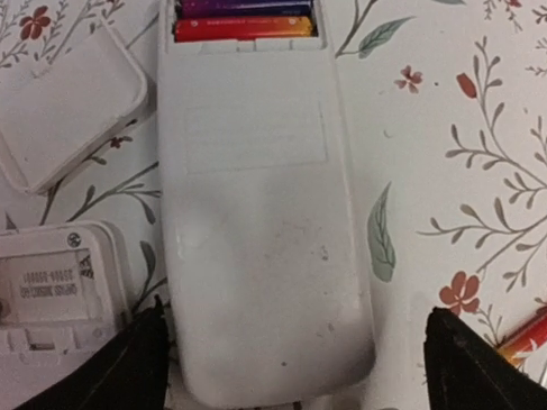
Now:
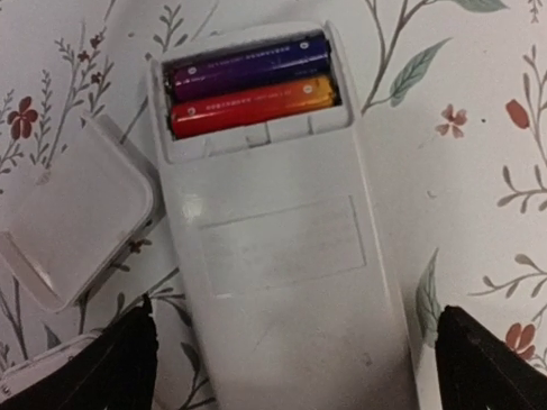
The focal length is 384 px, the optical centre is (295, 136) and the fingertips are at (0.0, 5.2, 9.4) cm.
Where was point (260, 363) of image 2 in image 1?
[220, 244]
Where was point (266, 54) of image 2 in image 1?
out of view
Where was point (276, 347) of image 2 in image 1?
[238, 229]
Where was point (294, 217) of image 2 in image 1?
[269, 110]
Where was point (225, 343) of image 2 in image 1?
[190, 222]
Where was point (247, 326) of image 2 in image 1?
[213, 204]
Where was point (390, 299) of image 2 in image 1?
[348, 197]
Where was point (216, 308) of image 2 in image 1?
[187, 183]
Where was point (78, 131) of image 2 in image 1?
[85, 38]
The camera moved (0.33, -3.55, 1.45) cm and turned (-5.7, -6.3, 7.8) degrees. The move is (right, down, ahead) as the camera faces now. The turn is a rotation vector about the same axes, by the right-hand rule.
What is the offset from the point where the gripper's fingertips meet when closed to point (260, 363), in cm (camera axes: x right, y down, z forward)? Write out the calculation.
In image 1: (220, 244)
Lens distortion: too large to triangulate
Depth ≈ 8.4 cm
Right of the camera ≈ -0.9 cm
Down from the camera ≈ 5.7 cm
Offset = (right, down, depth) − fingertips = (-0.9, 5.7, 8.4) − (0.0, 5.2, 9.4) = (-0.9, 0.5, -1.0) cm
Between the fingers? yes
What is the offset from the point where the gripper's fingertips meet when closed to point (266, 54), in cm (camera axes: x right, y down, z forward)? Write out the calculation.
In image 1: out of view, so can't triangulate
Depth ≈ 9.9 cm
Right of the camera = (x − centre x) × depth / focal length = (266 − 295) × 9.9 / 384 = -0.7 cm
Down from the camera = (y − centre y) × depth / focal length = (54 − 136) × 9.9 / 384 = -2.1 cm
Offset = (right, down, depth) − fingertips = (-0.7, -2.1, 9.9) − (0.0, 5.2, 9.4) = (-0.7, -7.3, 0.5) cm
Between the fingers? no
